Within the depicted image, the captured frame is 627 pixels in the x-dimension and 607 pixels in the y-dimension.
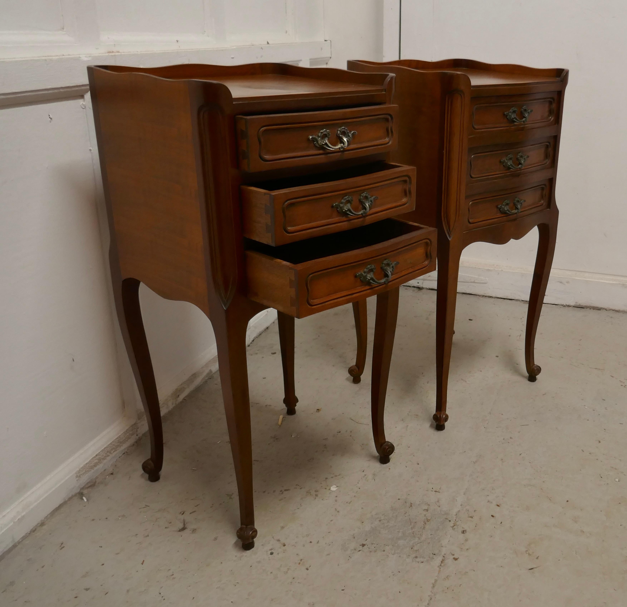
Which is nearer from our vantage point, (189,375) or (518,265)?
(189,375)

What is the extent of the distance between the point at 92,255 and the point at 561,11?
6.29 ft

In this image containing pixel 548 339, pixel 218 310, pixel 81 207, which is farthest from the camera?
pixel 548 339

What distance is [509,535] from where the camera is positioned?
1.38 metres

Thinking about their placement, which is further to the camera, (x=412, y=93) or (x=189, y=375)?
(x=189, y=375)

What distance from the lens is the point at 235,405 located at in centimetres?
126

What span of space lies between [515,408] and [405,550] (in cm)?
69

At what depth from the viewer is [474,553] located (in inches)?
52.4

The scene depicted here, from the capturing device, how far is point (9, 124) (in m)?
1.28

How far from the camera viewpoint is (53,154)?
4.58 ft

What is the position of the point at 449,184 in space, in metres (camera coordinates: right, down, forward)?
(0.34, -0.30, 1.58)

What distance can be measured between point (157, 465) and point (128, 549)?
249 millimetres

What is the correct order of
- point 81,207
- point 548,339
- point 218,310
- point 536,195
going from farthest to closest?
point 548,339
point 536,195
point 81,207
point 218,310

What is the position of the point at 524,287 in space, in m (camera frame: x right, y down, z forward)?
(0.88, -0.07, 2.66)

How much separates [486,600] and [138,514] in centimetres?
78

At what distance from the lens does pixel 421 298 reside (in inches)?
106

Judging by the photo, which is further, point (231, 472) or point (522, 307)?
point (522, 307)

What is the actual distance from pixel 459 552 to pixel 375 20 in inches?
85.2

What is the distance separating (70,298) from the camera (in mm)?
1488

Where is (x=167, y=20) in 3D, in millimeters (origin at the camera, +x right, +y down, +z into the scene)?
(-401, -778, 1748)

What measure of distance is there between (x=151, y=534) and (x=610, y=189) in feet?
6.79

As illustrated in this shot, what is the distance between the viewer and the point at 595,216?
8.24ft

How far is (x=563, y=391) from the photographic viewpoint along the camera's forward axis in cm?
195
